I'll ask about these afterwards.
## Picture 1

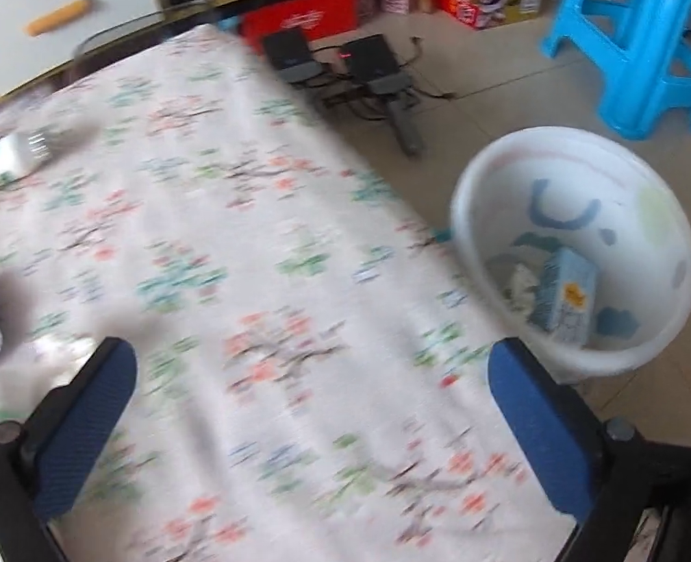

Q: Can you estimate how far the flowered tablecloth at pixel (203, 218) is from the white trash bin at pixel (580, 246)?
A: 338 mm
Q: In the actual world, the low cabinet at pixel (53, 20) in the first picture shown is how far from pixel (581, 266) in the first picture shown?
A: 839 mm
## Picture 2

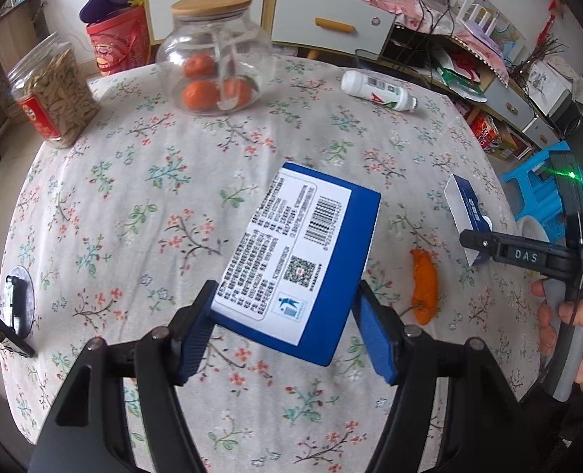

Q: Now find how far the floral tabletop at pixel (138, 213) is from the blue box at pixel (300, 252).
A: 160 mm
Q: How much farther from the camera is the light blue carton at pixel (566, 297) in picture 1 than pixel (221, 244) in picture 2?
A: 150 mm
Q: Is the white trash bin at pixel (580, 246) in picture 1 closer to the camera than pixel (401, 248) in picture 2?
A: Nope
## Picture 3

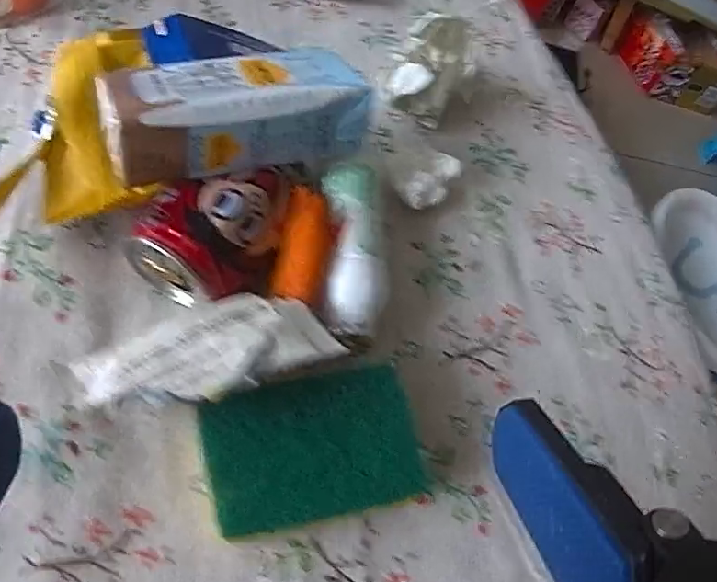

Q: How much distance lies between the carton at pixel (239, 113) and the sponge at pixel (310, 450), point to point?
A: 139 mm
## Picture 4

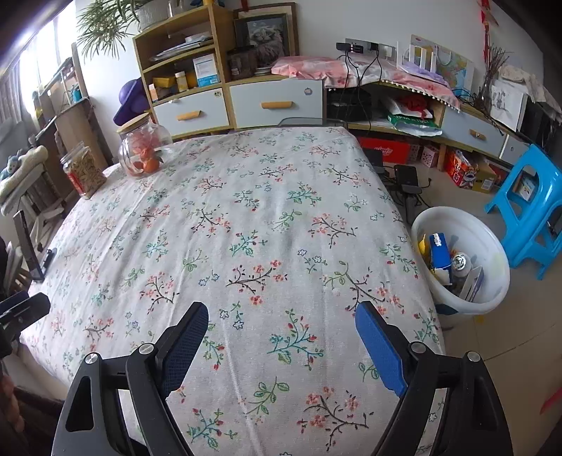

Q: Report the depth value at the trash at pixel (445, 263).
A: 213 mm
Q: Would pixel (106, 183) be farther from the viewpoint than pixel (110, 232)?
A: Yep
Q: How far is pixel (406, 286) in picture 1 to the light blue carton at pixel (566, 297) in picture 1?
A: 202 mm
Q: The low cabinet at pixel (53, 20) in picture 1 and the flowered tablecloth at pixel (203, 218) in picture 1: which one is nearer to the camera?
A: The flowered tablecloth
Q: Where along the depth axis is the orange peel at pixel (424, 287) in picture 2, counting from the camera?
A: 180 mm
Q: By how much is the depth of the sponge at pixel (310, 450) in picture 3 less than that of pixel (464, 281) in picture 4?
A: 39 mm
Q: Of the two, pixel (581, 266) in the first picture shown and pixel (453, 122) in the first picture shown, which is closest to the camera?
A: Pixel (581, 266) in the first picture shown
